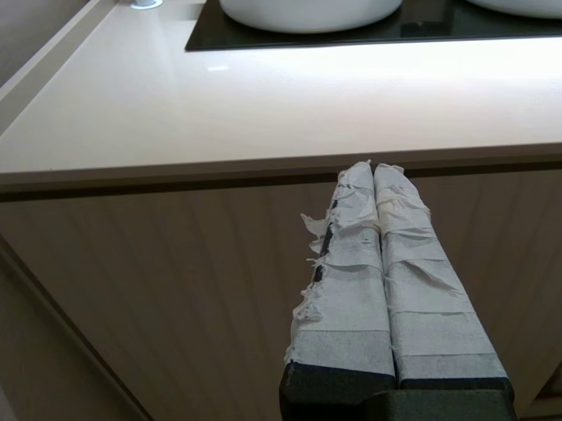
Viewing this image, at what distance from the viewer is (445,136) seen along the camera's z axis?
463 millimetres

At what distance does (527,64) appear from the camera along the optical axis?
1.877ft

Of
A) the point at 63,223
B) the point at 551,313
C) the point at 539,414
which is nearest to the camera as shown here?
the point at 63,223

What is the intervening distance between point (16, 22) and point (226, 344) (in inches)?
22.74

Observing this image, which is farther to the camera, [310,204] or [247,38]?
[247,38]

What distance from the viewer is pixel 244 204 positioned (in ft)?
1.646

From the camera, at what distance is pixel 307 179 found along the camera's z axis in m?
0.485

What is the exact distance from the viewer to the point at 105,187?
0.509 meters

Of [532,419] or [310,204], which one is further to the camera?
[532,419]

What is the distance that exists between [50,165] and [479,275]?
554 millimetres

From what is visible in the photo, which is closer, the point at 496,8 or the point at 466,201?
the point at 466,201

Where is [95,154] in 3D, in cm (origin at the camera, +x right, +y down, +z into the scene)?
(-19.8, -6.0, 49.7)

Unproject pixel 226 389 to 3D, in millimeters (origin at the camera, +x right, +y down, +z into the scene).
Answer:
(-100, 340, 843)

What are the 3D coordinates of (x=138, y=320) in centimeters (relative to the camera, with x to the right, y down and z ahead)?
(-20.8, 16.4, 67.8)

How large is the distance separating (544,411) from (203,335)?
89.7cm

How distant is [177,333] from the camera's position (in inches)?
27.51

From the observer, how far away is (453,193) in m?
0.484

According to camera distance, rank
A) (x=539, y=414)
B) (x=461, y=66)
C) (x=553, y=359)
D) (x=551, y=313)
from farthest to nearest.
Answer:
(x=539, y=414) → (x=553, y=359) → (x=551, y=313) → (x=461, y=66)

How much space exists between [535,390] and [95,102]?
981 millimetres

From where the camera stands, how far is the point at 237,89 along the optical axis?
0.576 metres

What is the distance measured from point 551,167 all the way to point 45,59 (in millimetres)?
677

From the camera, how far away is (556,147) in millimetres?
441
